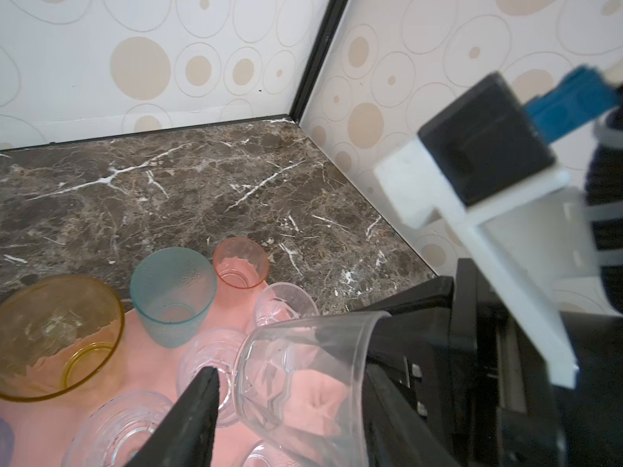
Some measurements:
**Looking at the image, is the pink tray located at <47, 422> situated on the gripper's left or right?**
Left for the pink tray located at <47, 422>.

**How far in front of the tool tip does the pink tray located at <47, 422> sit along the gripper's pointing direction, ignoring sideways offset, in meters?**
Something like 0.094 meters.

